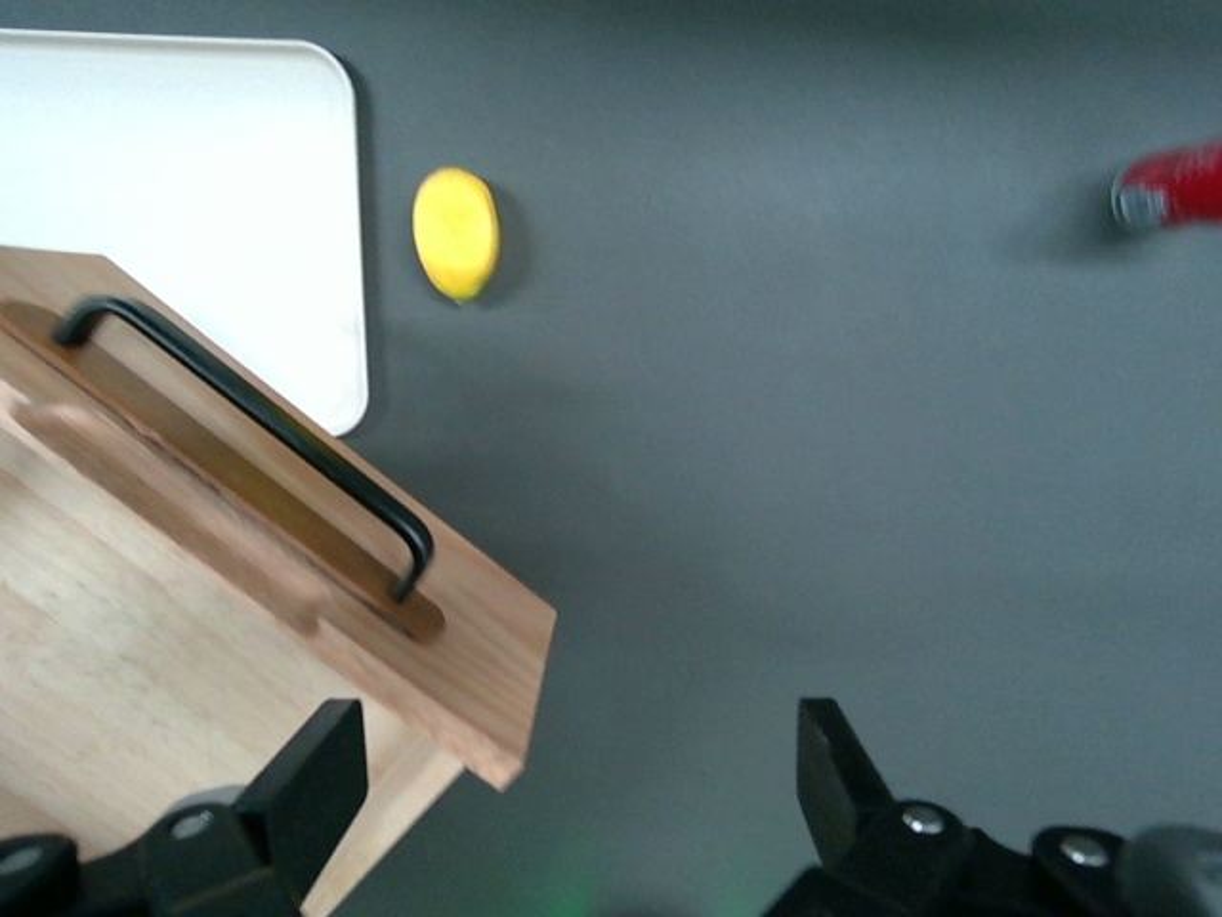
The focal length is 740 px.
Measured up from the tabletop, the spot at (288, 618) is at 0.365 meters.
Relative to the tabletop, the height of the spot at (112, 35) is 0.000 meters.
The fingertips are 0.407 meters off the tabletop.
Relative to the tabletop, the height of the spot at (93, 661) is 0.270 meters.
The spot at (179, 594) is 0.271 meters above the tabletop.
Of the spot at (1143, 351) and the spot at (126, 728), the spot at (1143, 351) is lower.
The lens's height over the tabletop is 0.543 meters.
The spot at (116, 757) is 0.267 meters above the tabletop.
